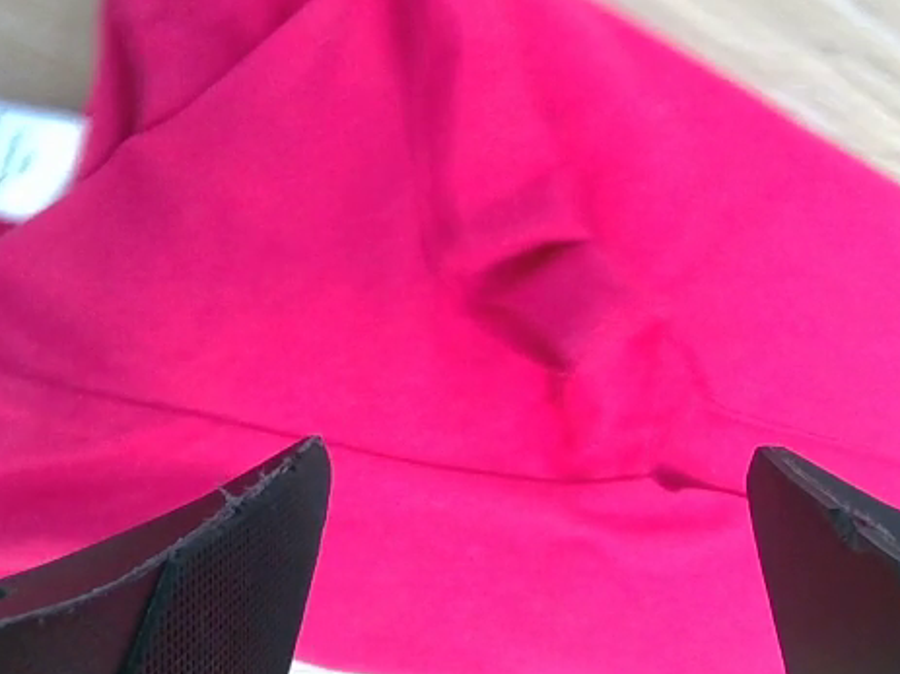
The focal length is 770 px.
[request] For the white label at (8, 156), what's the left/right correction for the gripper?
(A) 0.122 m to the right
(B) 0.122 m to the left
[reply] (B)
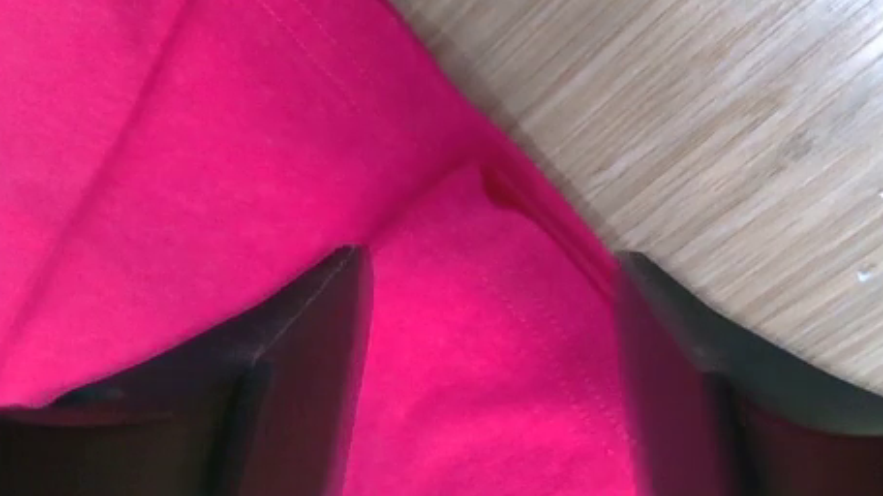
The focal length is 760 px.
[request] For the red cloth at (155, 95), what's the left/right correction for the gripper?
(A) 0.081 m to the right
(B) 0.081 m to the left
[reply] (B)
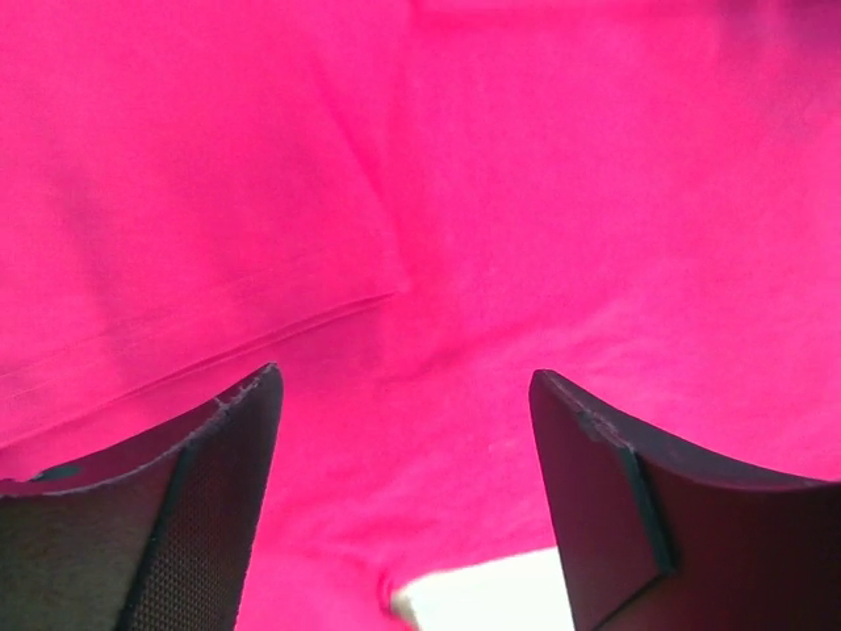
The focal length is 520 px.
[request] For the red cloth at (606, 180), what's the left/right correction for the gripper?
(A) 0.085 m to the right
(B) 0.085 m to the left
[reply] (A)
